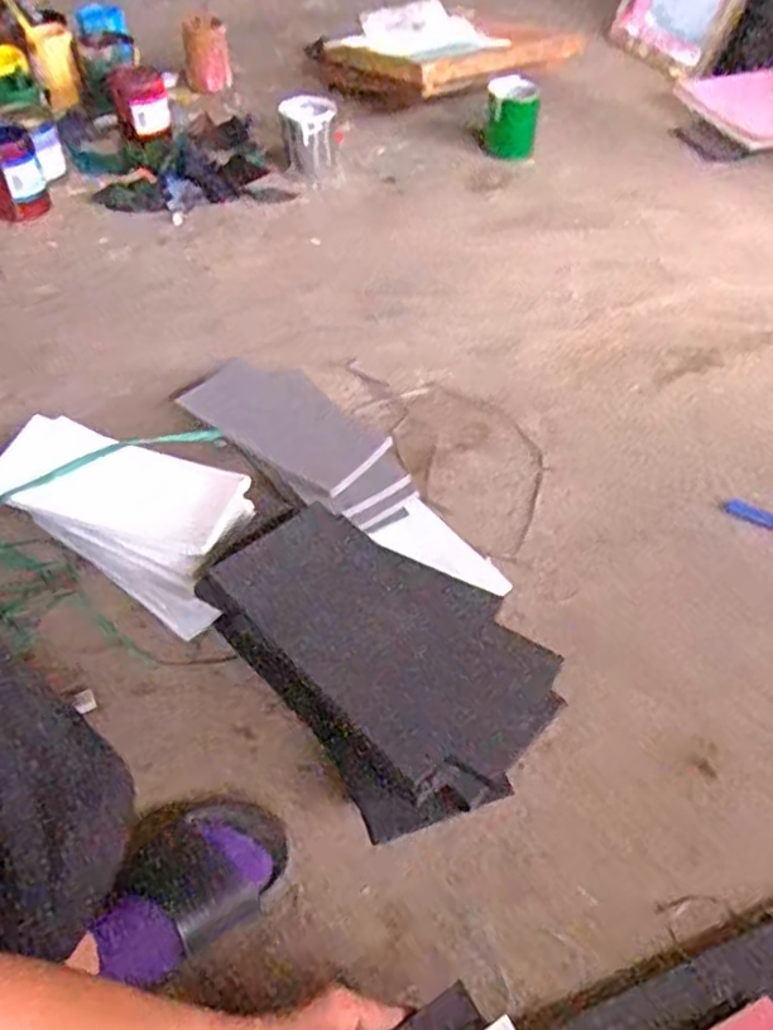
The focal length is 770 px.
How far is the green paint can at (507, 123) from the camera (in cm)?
153.8
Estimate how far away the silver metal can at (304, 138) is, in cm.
151.5
